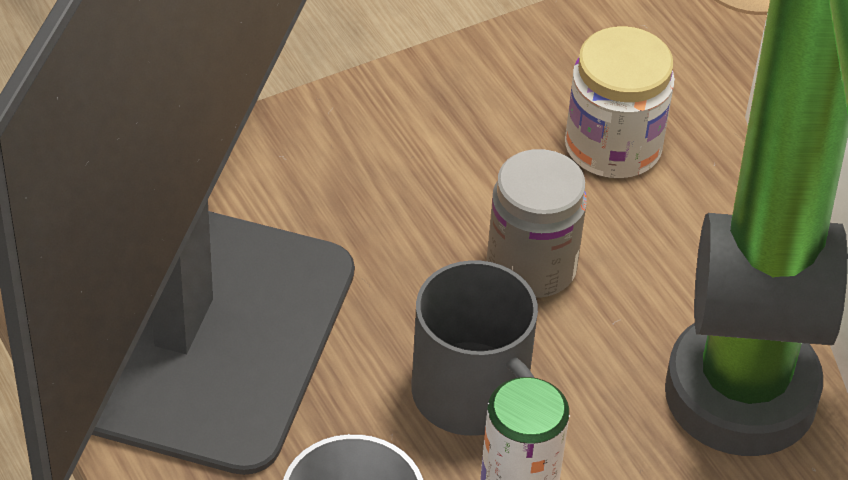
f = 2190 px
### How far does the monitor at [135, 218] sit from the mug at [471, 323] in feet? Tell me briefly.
Looks like 1 foot.

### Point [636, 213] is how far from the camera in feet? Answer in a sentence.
Its depth is about 6 feet.

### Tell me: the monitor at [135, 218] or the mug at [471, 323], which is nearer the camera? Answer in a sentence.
The monitor is closest.

